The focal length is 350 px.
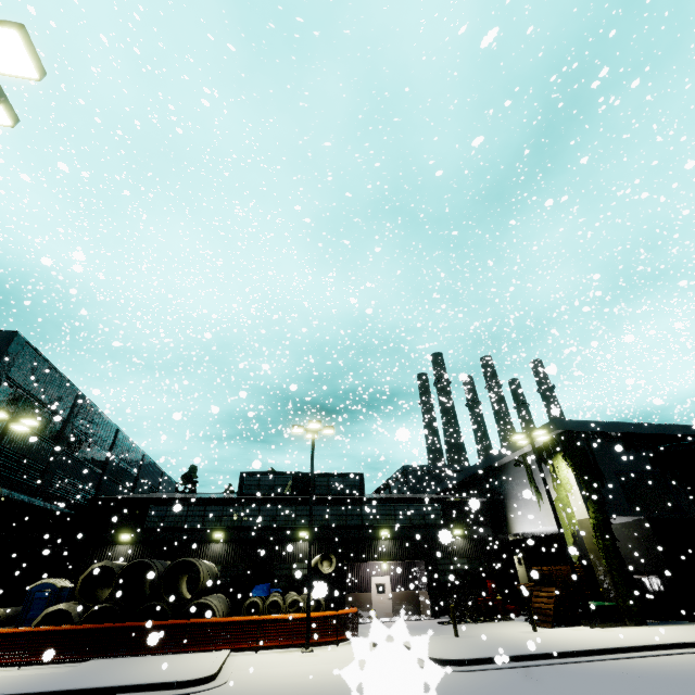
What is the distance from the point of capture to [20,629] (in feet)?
46.4

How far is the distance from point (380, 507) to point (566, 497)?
1293 centimetres

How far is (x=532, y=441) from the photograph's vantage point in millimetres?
22312

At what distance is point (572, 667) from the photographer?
38.5ft

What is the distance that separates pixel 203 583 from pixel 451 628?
46.1 ft

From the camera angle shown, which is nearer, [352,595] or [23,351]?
[23,351]

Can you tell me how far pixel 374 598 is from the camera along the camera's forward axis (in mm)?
25812

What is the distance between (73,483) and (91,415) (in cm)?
529

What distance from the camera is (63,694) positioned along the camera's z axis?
10047 mm

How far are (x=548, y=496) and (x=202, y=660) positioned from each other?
19135mm

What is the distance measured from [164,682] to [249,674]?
117 inches

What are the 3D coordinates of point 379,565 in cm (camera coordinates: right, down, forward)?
(249, 1694, 2703)

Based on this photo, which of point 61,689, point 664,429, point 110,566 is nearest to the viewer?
point 61,689

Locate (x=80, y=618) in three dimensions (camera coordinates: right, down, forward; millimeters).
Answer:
(-12814, 13023, 16703)

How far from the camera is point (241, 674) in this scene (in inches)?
480

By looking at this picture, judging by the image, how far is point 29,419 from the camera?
17781mm

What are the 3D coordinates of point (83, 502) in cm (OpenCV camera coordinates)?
(-2166, 1268, 2847)

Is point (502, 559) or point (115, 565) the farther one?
point (502, 559)

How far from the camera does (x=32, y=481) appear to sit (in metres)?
22.5

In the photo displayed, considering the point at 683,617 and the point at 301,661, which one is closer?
the point at 301,661

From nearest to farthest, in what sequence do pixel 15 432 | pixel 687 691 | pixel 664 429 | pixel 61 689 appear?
pixel 687 691 → pixel 61 689 → pixel 15 432 → pixel 664 429

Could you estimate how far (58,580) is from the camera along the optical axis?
62.8 ft

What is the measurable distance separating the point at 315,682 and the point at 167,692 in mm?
4387
